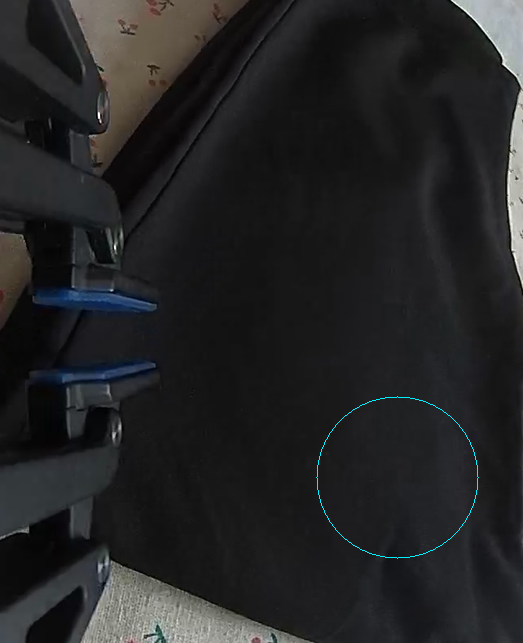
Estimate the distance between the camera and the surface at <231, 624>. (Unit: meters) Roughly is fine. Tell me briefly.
0.19 m from the camera.
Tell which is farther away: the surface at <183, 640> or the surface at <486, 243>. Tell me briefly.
The more distant is the surface at <486, 243>.
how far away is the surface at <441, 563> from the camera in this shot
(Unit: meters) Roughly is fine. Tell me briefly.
I'd say 0.25 m.
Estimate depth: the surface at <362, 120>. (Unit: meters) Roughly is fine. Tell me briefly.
I'd say 0.33 m.
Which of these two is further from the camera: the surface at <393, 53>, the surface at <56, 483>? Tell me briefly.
The surface at <393, 53> is deeper.
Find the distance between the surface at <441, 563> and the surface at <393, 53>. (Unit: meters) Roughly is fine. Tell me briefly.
0.32 m
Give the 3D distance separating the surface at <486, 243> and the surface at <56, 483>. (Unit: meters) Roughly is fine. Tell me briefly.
Close to 0.34 m.
